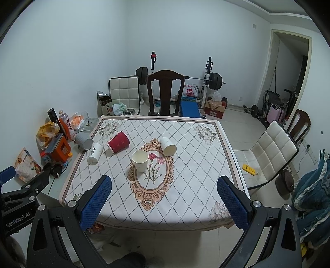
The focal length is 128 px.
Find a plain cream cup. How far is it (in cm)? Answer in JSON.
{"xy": [140, 158], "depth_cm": 56.3}
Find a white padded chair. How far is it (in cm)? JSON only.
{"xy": [270, 152], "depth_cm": 86.9}
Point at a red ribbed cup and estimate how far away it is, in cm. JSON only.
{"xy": [118, 141], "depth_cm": 66.1}
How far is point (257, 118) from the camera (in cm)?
254.2
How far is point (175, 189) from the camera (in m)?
0.543
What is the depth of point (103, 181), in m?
0.100
